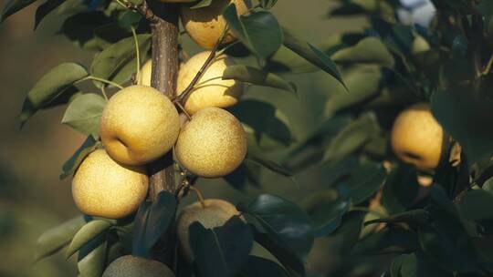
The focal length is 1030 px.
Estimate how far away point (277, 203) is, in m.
1.115
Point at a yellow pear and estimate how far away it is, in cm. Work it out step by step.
Pixel: (139, 125)
Edges: (108, 153), (167, 98)
Size in pixels = sqrt((167 - 108)^2 + (153 - 98)^2) = 81 px
Real size: about 8.4 cm
Depth = focal length * real size / size in pixels = 1030 * 8.4 / 81 = 106.8 cm
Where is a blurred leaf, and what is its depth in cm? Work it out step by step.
Pixel: (283, 222)
Edges: (255, 200), (311, 245)
Size in pixels = sqrt((311 - 255)^2 + (245 - 200)^2) = 72 px
Real size: about 7.7 cm
Depth = focal length * real size / size in pixels = 1030 * 7.7 / 72 = 110.2 cm
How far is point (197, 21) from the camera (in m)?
1.149
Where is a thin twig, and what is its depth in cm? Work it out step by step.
Pixel: (202, 69)
Edges: (180, 102), (227, 26)
Size in pixels = sqrt((227 - 180)^2 + (102 - 26)^2) = 89 px
Real size: about 9.9 cm
Depth = focal length * real size / size in pixels = 1030 * 9.9 / 89 = 114.6 cm
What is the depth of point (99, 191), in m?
1.128
